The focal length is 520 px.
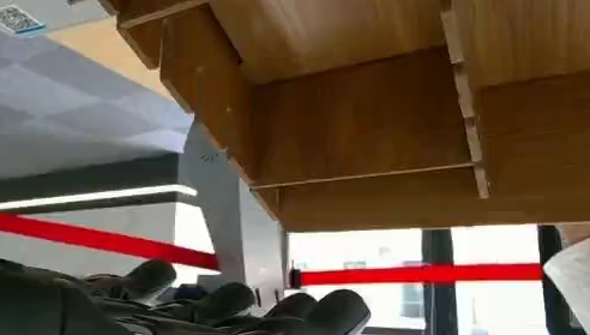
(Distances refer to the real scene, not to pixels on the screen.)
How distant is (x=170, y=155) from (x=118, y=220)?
0.66m

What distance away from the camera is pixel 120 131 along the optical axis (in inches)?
119.36

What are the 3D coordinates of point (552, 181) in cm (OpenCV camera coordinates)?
(10.1, 0.6, 21.9)

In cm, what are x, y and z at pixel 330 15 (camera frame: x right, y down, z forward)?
(1.4, -6.2, 21.6)

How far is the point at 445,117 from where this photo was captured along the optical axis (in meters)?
0.22

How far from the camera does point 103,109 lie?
105.35 inches

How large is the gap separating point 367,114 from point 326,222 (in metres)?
0.06

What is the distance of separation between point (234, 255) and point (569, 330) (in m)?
0.77

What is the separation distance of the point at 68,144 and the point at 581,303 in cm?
307.6

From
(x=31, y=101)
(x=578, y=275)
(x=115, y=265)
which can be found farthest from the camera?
(x=115, y=265)

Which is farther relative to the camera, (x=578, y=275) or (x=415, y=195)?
(x=578, y=275)

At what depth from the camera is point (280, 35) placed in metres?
0.23

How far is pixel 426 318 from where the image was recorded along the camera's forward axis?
348.6 centimetres

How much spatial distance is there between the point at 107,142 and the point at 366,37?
3.27 metres

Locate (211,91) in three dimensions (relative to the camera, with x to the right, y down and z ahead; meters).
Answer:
(-0.036, -0.033, 0.223)

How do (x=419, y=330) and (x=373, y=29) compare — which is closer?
(x=373, y=29)

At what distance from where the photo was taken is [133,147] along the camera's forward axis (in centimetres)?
332.8

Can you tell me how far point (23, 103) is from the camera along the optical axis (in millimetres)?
2582

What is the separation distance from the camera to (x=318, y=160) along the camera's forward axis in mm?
233

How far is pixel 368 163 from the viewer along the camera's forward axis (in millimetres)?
223

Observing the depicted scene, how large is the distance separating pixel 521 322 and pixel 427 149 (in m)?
3.51

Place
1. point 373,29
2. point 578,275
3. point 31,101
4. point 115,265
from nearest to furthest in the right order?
point 373,29, point 578,275, point 31,101, point 115,265

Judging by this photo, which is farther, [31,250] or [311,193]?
[31,250]
